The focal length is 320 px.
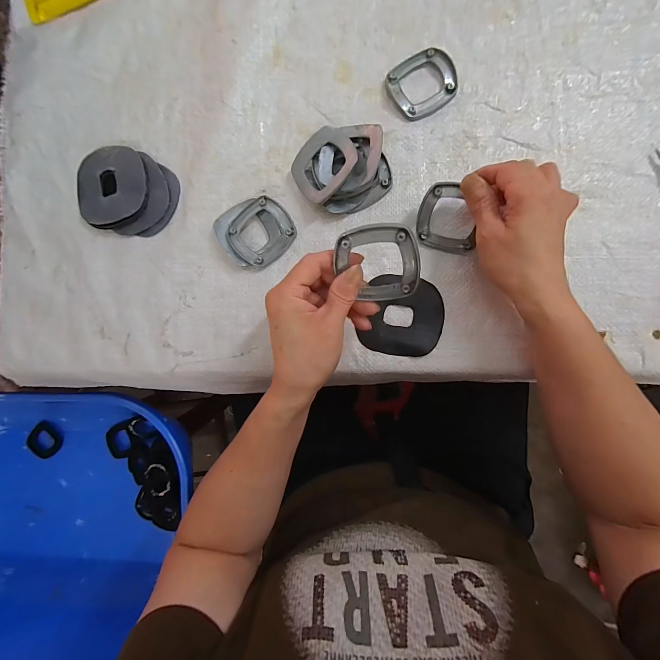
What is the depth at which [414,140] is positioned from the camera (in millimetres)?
306

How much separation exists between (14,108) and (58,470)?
61.6 cm

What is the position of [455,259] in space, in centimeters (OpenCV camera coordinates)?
(12.1, -6.8, 30.3)

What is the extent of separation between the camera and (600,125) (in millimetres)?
289

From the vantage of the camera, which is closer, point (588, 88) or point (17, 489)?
point (588, 88)

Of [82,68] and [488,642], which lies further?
[82,68]

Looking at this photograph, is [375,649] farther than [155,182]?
No

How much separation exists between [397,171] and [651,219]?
0.755 feet

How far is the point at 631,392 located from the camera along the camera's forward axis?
23.0 cm

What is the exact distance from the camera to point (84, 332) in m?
0.339

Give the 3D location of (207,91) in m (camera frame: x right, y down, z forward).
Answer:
(-0.125, -0.244, 0.323)

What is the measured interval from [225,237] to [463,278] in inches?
9.25

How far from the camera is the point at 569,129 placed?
291mm

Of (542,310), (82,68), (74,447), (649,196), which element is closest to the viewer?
(542,310)

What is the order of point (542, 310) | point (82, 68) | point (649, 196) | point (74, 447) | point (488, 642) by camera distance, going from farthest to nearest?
1. point (74, 447)
2. point (82, 68)
3. point (649, 196)
4. point (542, 310)
5. point (488, 642)

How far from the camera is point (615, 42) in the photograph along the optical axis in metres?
0.289

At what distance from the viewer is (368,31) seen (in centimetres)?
31.1

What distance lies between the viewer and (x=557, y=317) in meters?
0.228

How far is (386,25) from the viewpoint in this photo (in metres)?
0.310

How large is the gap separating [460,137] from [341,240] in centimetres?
18.4

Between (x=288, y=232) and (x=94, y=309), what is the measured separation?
8.82 inches

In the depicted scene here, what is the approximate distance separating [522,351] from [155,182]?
0.403m

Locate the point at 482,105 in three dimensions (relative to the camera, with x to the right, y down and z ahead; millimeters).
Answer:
(145, -213, 300)
